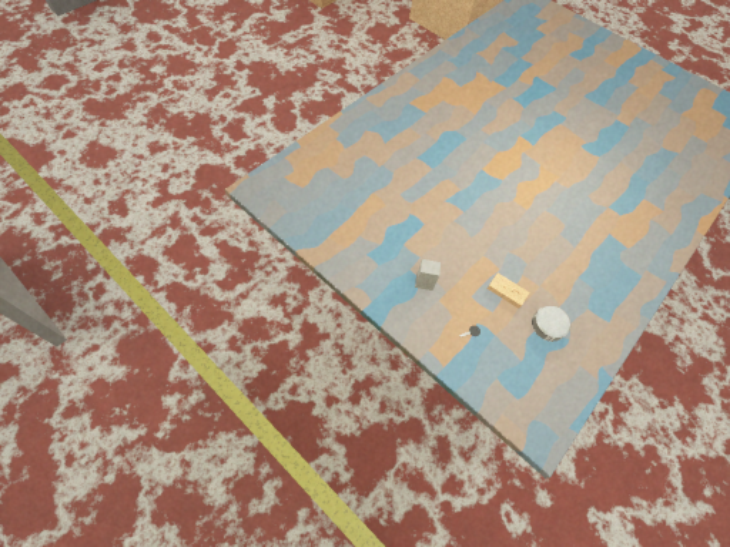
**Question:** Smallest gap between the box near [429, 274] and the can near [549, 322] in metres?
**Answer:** 0.254

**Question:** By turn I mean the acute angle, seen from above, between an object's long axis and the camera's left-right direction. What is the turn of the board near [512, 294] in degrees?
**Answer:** 36

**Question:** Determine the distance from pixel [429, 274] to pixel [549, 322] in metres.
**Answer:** 0.313

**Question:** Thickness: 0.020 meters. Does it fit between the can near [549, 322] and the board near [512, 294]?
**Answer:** yes

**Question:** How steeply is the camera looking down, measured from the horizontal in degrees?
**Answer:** 61

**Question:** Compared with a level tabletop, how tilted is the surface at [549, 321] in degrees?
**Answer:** 0

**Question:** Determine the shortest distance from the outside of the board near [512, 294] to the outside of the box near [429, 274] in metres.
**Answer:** 0.138

